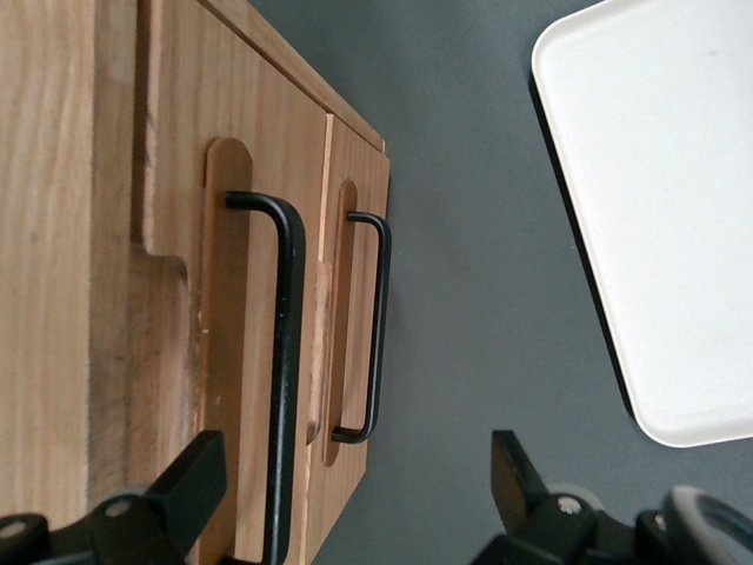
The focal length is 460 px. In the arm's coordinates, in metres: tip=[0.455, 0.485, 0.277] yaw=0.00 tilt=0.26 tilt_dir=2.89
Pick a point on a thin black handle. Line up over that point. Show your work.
Thin black handle: pixel (344, 434)
Going straight down, the gripper lands at: (449, 317)
Error right in the image ≈ -0.065 m
Error up in the image ≈ -0.070 m
Image right, in the arm's axes = (cos(yaw), sin(yaw)) = (cos(0.00), sin(0.00)) = (1.000, 0.000)
Image up, in the arm's axes = (-sin(yaw), cos(yaw)) = (0.000, 1.000)
Move = error right × image right + error up × image up = -0.065 × (1.000, 0.000) + (-0.070) × (0.000, 1.000) = (-0.065, -0.070) m
Target = tip + move = (0.455, 0.485) + (-0.065, -0.070) = (0.390, 0.415) m
Length of the move = √((-0.065)² + (-0.070)²) = 0.096 m
Lined up before the move (within 0.02 m)? 0.096 ≥ 0.02, so no
